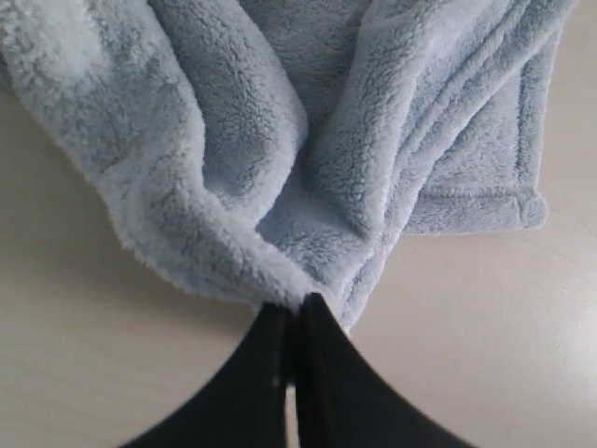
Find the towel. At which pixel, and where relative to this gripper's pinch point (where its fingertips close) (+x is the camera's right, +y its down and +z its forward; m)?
(308, 159), offset (0.005, -0.050, 0.057)

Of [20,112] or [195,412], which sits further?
[20,112]

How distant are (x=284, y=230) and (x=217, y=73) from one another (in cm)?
5.9

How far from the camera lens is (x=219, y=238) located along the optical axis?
0.121 meters

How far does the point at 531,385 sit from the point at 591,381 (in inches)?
1.80

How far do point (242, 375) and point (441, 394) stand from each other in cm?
19.3

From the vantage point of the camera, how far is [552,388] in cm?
26.1

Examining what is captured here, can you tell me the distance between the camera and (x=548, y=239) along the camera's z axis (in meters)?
0.257

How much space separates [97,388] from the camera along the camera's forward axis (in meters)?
0.190

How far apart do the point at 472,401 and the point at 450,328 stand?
43 millimetres

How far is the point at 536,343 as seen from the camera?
0.257 metres

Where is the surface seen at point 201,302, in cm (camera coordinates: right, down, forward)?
(-4.1, 4.2, 19.8)

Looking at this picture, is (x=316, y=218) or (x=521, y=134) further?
(x=521, y=134)

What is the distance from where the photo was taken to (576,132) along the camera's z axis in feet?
0.852

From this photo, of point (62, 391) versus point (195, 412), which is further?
point (62, 391)

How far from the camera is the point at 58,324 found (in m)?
0.185

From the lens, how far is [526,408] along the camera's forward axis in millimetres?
256

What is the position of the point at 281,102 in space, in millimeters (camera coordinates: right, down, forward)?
(-5, -35, 156)
